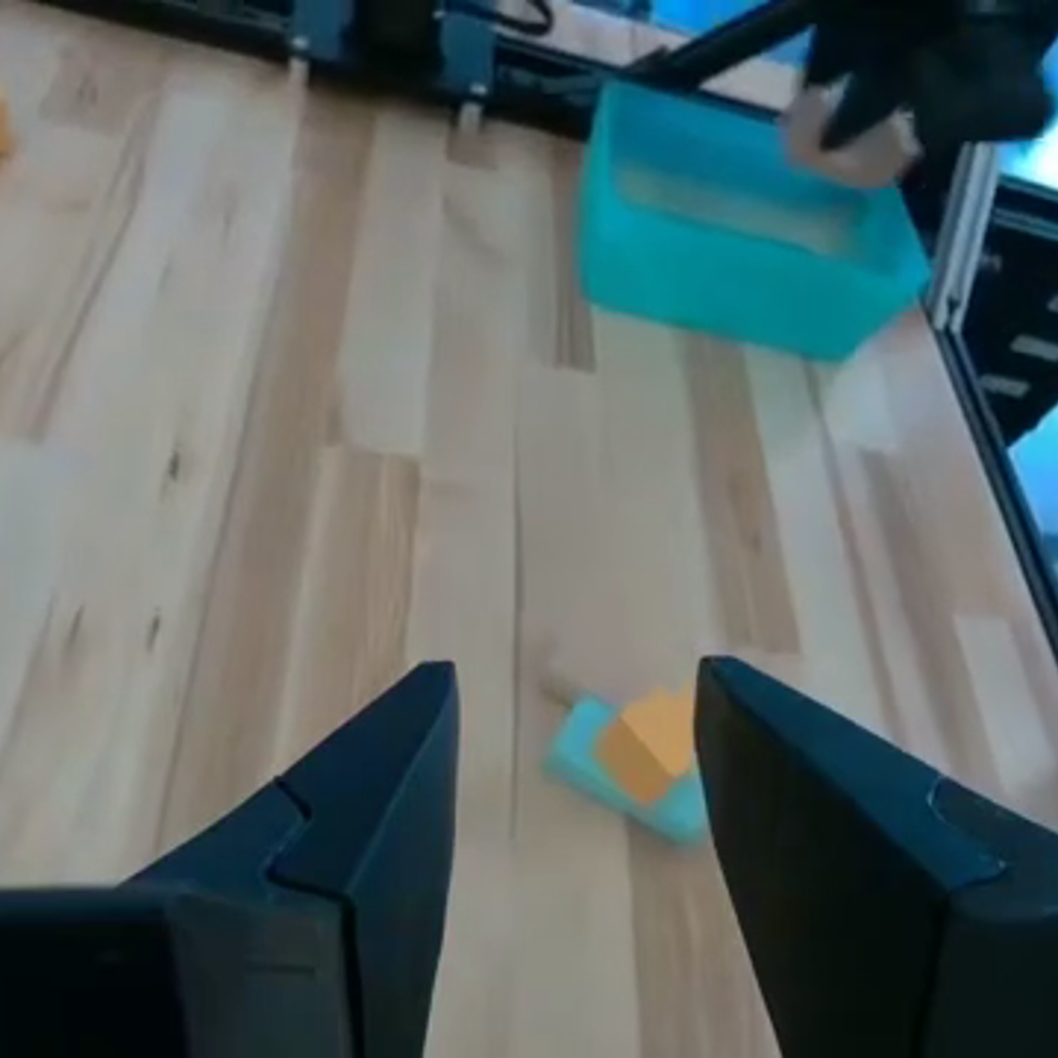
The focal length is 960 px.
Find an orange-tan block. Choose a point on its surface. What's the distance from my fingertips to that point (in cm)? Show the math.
Where the fingertips would meet: pixel (576, 706), depth ~ 11.0 cm
Orange-tan block: pixel (645, 745), depth ~ 32.6 cm
Forward = object depth - fingertip depth = 32.6 - 11.0 = 21.6 cm
Right of the fingertips ~ 4.4 cm
Down from the fingertips ~ 5.1 cm
Distance = sqrt(forward**2 + right**2 + down**2) = sqrt(21.6**2 + 4.4**2 + 5.1**2) = 22.6 cm
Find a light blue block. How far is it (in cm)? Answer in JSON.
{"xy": [671, 818], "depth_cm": 34.7}
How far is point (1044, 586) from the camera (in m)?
0.492
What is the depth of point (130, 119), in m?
0.517
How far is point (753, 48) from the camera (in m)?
0.574
